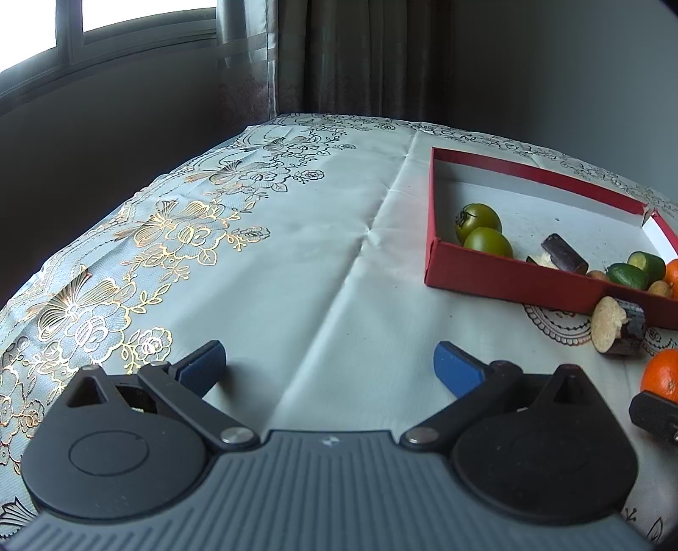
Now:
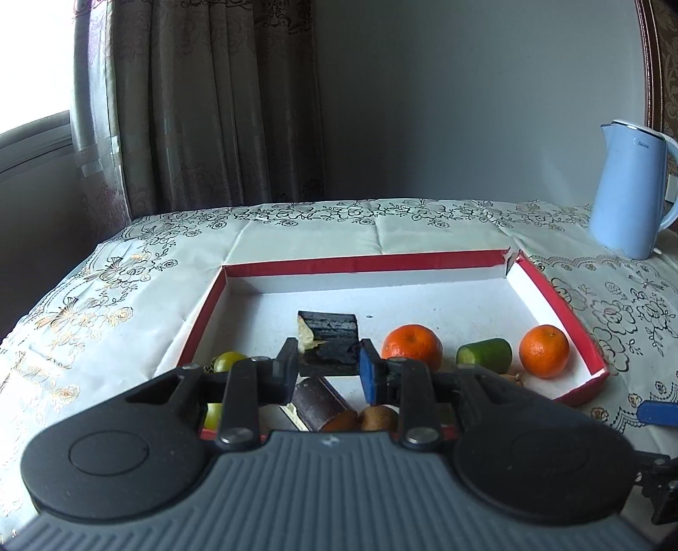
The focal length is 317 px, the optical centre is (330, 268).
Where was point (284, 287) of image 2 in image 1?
[482, 181]
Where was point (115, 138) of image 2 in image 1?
[272, 34]
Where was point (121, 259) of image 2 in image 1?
[283, 138]
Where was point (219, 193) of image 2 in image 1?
[361, 109]
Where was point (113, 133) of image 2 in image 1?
[271, 30]
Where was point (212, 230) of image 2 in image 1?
[382, 130]
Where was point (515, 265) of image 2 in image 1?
[650, 219]
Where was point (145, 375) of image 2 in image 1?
[364, 223]
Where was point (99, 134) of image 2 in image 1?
[252, 29]
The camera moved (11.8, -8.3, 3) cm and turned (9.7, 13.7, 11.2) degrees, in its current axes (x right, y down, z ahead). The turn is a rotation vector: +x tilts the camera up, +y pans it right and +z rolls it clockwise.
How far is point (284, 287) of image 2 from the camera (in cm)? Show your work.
Same point in image 1: (482, 181)
Lens distortion: too large to triangulate
Estimated depth ≈ 32.1 cm
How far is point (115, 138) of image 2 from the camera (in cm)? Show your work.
Same point in image 1: (272, 34)
Lens distortion: too large to triangulate
Estimated depth ≈ 51.2 cm
